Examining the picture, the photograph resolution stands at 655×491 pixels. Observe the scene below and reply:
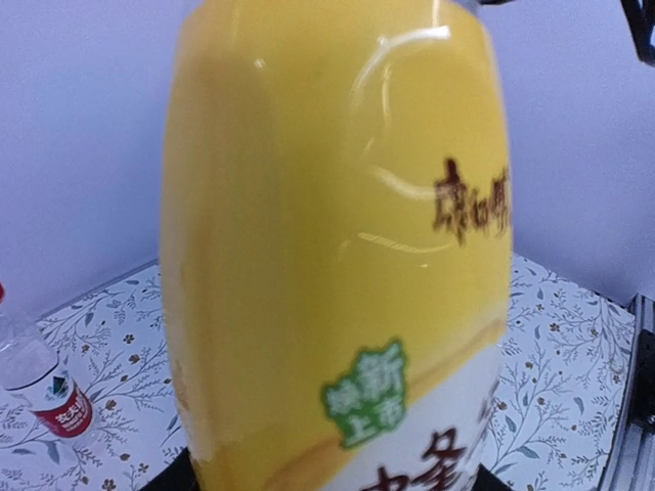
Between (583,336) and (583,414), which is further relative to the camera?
(583,336)

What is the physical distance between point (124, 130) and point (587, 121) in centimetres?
75.3

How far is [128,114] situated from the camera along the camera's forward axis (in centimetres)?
45.8

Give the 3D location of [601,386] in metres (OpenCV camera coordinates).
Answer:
(0.374, 0.196, 0.340)

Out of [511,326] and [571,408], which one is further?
[511,326]

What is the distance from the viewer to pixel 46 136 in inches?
14.84

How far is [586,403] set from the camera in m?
0.323

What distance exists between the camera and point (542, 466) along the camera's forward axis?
269mm

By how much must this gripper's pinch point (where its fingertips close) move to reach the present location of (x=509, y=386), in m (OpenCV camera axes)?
(0.228, 0.127, 0.270)

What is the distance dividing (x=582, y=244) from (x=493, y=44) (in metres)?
0.407

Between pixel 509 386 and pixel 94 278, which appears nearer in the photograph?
pixel 509 386

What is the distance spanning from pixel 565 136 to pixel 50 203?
84.6 centimetres

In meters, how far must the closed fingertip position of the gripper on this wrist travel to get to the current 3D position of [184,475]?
0.048

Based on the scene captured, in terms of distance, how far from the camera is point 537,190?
22.30 inches

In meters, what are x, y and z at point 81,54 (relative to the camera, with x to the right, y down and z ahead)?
(-0.346, -0.266, 0.365)

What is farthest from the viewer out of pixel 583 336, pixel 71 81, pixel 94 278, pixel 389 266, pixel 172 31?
pixel 94 278

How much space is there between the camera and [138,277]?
530 mm

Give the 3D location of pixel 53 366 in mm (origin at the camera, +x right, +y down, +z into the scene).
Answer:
(-243, 113, 235)

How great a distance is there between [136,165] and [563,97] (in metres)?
0.723

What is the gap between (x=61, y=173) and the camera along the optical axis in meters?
0.415

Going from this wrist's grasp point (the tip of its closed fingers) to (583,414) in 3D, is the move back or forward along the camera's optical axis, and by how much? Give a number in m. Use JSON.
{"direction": "forward", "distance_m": 0.218}

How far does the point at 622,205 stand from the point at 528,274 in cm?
22.1

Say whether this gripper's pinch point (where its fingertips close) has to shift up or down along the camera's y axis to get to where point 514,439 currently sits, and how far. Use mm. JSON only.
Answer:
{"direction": "down", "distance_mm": 167}

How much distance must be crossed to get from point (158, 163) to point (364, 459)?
1.911 feet

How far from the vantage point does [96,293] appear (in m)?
0.493

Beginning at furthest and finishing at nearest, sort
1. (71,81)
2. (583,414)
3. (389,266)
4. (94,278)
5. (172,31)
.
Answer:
1. (94,278)
2. (172,31)
3. (71,81)
4. (583,414)
5. (389,266)

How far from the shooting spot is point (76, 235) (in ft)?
1.530
